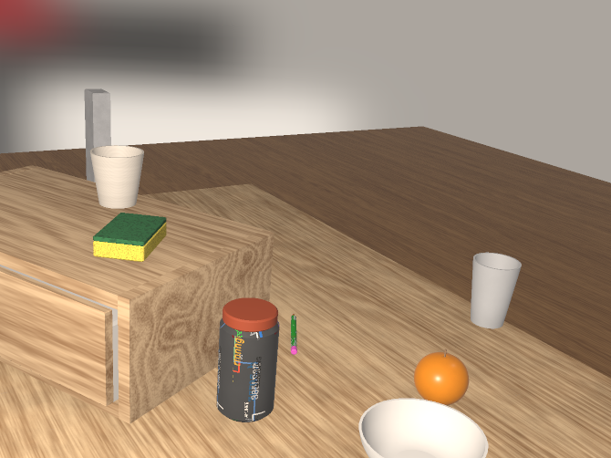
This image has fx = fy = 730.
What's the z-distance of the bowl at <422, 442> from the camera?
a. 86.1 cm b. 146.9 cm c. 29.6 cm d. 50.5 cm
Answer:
a
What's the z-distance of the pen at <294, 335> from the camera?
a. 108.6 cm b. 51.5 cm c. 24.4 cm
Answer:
a
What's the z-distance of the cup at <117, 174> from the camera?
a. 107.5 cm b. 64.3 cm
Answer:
a
